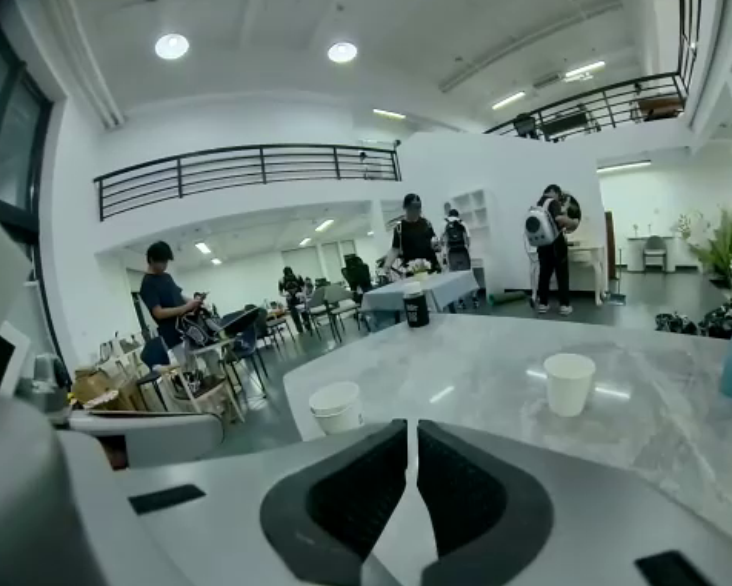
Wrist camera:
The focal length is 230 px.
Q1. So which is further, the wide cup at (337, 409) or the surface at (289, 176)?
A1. The surface at (289, 176)

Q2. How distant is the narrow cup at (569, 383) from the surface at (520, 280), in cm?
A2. About 381.1 centimetres

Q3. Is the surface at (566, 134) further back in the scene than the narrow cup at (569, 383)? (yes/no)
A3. Yes

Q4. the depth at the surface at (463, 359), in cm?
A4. About 49.4 centimetres

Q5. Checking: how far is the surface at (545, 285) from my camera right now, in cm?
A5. About 233.7 centimetres

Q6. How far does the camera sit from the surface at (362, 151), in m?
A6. About 5.108 metres

